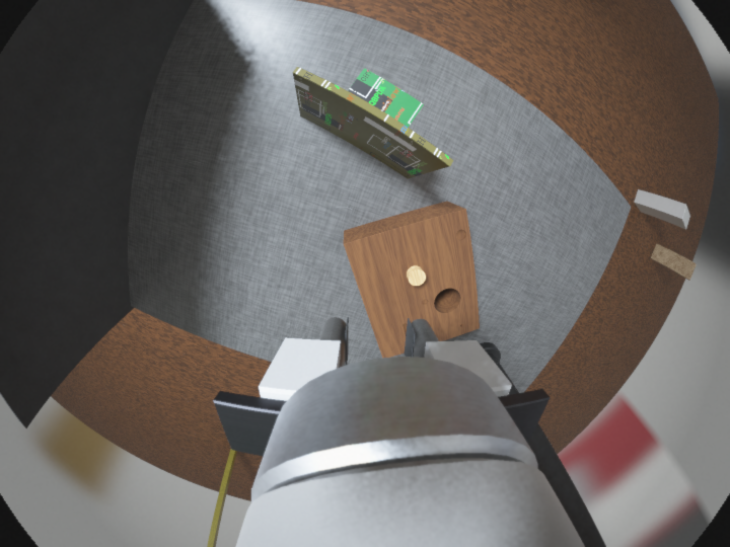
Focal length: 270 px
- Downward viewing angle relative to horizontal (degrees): 66°
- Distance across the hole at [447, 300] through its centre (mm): 42 mm
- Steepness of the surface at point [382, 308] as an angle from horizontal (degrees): 0°
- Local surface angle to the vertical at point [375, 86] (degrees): 90°
